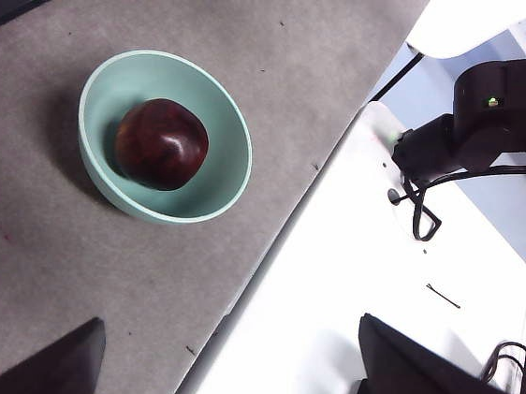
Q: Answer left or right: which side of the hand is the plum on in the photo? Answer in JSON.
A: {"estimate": "left"}
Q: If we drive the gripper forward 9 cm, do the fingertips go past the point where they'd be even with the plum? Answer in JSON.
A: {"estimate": false}
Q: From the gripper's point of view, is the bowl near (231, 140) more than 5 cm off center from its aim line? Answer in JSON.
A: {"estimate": false}
